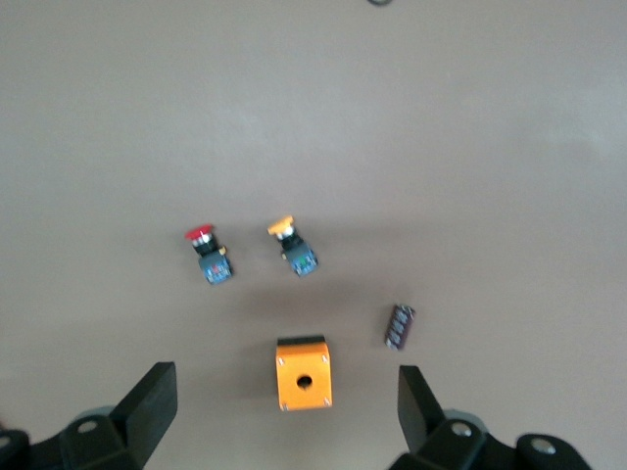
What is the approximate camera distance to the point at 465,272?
57.5 centimetres

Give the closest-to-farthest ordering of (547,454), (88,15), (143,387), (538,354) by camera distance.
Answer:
(547,454), (143,387), (88,15), (538,354)

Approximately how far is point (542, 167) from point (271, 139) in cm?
39.9

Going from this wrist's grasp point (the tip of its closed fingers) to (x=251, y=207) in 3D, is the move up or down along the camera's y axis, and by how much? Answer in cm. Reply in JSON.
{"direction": "up", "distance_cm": 10.1}

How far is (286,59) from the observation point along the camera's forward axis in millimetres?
505

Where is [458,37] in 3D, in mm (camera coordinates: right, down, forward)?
(196, -274, 518)

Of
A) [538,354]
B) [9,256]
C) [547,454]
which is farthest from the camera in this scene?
[538,354]

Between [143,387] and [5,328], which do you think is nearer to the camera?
[143,387]

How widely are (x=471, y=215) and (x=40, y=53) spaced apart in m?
0.622

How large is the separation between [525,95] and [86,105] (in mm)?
604

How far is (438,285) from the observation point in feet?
1.885

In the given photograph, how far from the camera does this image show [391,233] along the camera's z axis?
55.5 centimetres

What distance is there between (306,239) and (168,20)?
340mm

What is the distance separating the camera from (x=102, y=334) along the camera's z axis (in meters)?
0.545

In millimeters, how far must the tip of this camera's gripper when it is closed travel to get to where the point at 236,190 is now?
397

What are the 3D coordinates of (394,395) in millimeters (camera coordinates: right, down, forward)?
(124, 251, 598)

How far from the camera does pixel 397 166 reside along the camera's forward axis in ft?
1.772

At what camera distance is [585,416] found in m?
0.633

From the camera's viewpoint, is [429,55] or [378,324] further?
[378,324]

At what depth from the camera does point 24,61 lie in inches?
18.90

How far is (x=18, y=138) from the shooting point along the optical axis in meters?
0.494

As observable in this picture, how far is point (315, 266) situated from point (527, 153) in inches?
13.87

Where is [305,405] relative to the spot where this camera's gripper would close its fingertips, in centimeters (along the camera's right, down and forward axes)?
(-0.4, 17.4, 35.7)

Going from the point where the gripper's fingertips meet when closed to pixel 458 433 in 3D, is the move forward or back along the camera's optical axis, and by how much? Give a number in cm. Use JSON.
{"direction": "back", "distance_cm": 5.9}

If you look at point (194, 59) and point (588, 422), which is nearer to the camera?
point (194, 59)

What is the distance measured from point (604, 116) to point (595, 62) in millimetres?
78

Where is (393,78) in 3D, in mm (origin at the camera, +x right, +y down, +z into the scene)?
(107, -217, 520)
